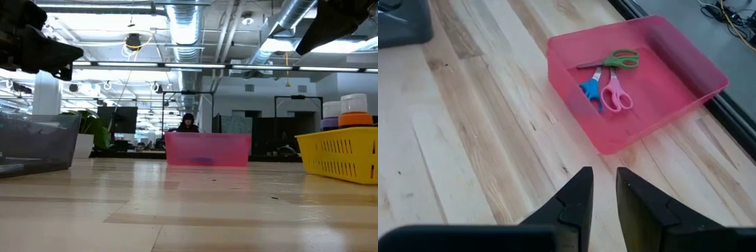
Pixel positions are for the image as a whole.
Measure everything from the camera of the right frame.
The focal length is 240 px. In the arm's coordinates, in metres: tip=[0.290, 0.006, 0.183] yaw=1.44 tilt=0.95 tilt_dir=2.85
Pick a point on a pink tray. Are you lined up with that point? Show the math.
Pink tray: pixel (671, 67)
Spot straight below the gripper: (553, 246)
Gap right in the picture ≈ 0.210 m
Gap up in the picture ≈ 0.329 m
Picture right, in the arm's axes = (cos(yaw), sin(yaw)) = (cos(1.44), sin(1.44)) = (0.130, 0.991)
Picture up, in the arm's axes = (-sin(yaw), cos(yaw)) = (-0.991, 0.130)
Move = gap right × picture right + gap up × picture up = 0.210 × (0.130, 0.991) + 0.329 × (-0.991, 0.130) = (-0.299, 0.251) m
Target = tip + move = (0.290, 0.006) + (-0.299, 0.251) = (-0.009, 0.257) m
Length of the move = √((-0.299)² + 0.251²) = 0.390 m
Lined up (within 0.02 m)? 0.390 ≥ 0.02, so no
